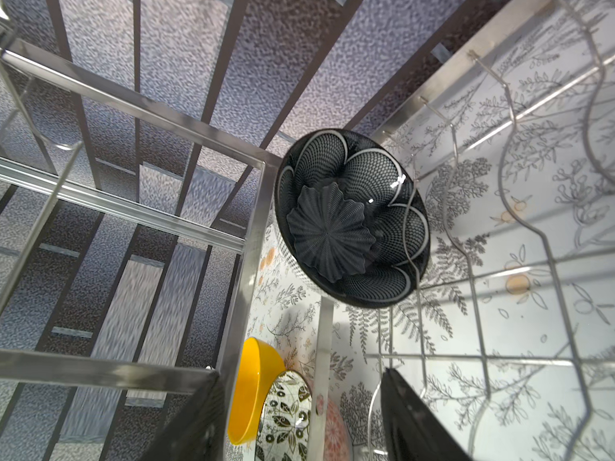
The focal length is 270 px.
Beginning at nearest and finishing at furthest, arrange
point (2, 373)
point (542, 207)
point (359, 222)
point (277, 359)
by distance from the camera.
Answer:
point (2, 373) → point (542, 207) → point (359, 222) → point (277, 359)

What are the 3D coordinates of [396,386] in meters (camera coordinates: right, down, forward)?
(0.027, 0.045, 0.084)

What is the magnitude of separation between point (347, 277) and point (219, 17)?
0.927ft

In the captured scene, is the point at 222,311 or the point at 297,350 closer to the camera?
the point at 297,350

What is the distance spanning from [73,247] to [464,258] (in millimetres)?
762

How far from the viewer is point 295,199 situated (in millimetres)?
195

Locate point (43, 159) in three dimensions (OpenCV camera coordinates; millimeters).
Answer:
(-549, -137, 541)

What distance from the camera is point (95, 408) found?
53.7 cm

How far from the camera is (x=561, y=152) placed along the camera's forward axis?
6.55 inches

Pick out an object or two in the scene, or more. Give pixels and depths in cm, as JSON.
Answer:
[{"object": "dark navy bowl", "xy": [352, 223], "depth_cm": 21.5}]

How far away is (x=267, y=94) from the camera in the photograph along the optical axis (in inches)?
13.82

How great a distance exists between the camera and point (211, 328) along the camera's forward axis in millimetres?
699

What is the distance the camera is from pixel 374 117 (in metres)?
0.36

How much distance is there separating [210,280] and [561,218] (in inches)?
28.40

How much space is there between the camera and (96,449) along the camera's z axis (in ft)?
1.71

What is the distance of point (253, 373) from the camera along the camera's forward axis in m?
0.38

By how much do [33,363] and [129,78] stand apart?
14.22 inches

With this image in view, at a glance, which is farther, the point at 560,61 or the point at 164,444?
the point at 560,61
